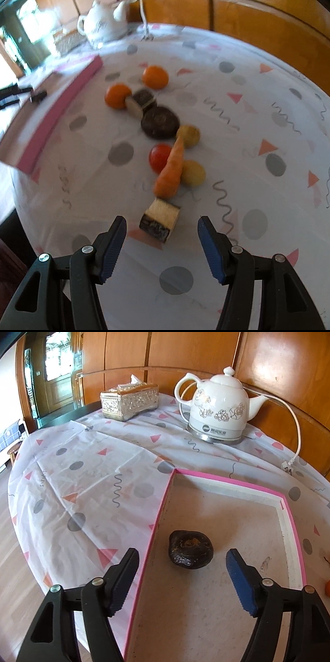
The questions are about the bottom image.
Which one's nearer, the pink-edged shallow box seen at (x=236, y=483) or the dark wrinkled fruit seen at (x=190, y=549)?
The dark wrinkled fruit.

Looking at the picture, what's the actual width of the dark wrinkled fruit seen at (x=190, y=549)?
4.5 centimeters.

